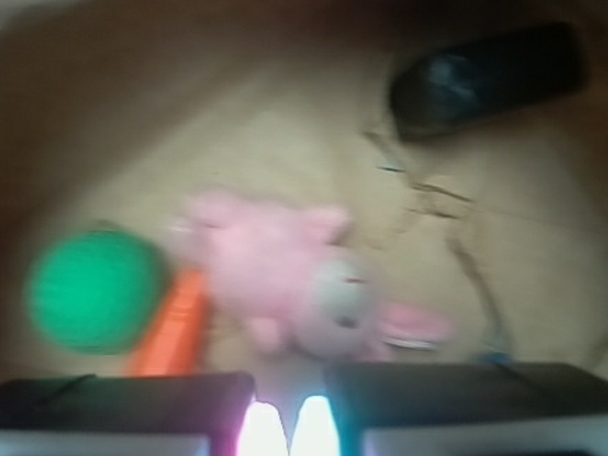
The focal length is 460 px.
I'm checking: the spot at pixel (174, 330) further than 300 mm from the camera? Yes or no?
no
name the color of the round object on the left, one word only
Green
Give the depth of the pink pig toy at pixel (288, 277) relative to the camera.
~148 mm
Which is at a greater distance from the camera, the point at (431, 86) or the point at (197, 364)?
the point at (197, 364)
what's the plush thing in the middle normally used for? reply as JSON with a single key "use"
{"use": "playing or cuddling"}
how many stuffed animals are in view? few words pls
Just one
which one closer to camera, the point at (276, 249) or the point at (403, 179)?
the point at (276, 249)
